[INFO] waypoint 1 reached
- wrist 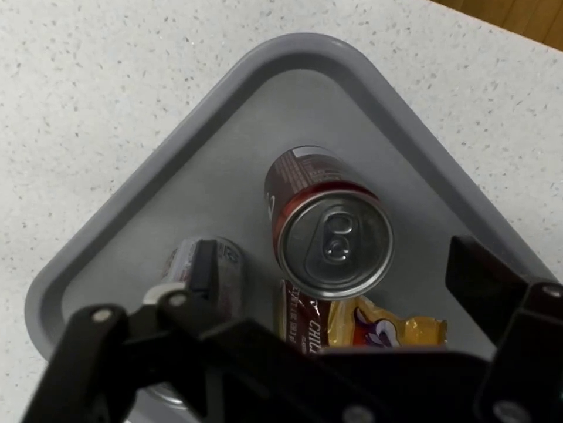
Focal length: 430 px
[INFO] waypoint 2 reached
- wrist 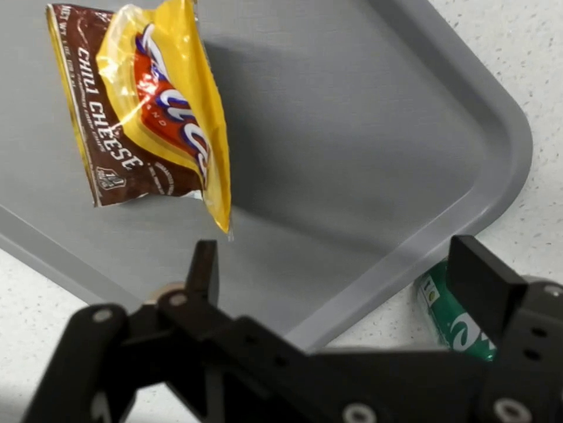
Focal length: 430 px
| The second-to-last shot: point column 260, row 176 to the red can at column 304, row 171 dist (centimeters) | 7 |
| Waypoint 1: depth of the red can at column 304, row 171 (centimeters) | 22 |
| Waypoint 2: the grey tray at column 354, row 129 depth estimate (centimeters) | 28 |
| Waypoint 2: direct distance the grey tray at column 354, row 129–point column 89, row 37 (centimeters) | 16 |
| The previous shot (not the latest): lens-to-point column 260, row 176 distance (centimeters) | 29 |
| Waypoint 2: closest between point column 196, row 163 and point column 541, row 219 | point column 196, row 163 |
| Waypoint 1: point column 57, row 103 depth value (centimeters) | 27 |
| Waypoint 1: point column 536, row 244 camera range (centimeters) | 33 |
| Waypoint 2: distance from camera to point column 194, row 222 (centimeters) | 31 |
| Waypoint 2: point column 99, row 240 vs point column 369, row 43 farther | point column 99, row 240 |
